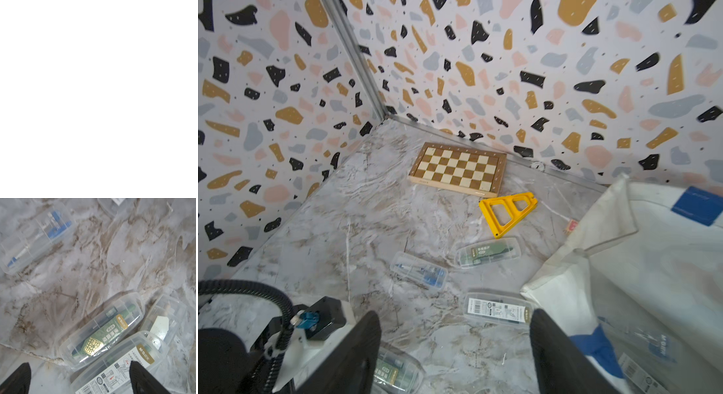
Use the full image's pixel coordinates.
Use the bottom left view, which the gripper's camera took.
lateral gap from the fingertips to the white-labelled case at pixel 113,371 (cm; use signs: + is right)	4.1
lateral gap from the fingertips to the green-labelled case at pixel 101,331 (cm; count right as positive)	2.8
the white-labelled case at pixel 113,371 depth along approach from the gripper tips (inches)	1.6
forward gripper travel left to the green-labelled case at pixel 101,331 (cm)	7.3
